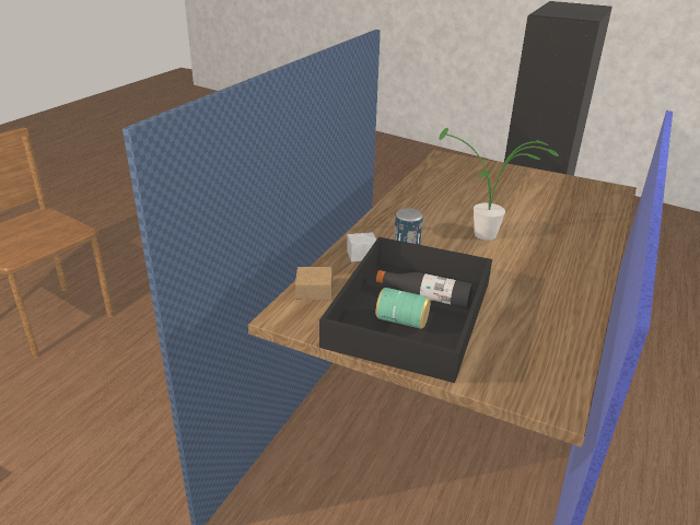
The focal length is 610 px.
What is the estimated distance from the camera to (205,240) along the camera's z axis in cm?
160.5

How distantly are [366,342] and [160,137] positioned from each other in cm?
64.4

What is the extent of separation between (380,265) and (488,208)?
0.377 m

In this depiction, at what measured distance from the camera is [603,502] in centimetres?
209.8

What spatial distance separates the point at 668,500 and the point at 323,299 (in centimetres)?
151.2

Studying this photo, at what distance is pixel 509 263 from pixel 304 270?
564mm

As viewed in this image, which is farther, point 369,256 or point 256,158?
point 256,158

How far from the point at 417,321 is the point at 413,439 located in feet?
3.648

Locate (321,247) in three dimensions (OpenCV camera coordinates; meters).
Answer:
(-0.108, -0.055, 2.278)

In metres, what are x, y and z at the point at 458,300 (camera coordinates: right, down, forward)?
(0.257, 0.089, 1.442)

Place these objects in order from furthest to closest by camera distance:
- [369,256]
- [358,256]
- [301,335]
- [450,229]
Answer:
[450,229], [358,256], [369,256], [301,335]

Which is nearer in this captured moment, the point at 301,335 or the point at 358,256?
the point at 301,335

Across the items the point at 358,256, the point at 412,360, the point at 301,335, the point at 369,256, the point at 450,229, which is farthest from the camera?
the point at 450,229

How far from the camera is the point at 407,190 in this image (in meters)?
2.055

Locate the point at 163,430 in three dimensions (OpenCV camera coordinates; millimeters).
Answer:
(-712, 641, 2334)

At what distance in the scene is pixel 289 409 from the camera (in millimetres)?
2380

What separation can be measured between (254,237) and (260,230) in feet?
0.123

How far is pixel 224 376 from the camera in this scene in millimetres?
1870

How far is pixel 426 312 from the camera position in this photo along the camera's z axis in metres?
1.375

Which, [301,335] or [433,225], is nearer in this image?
[301,335]

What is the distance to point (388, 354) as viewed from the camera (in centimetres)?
127.2

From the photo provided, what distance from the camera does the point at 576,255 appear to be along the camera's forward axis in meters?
1.707

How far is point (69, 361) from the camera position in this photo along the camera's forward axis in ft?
8.729
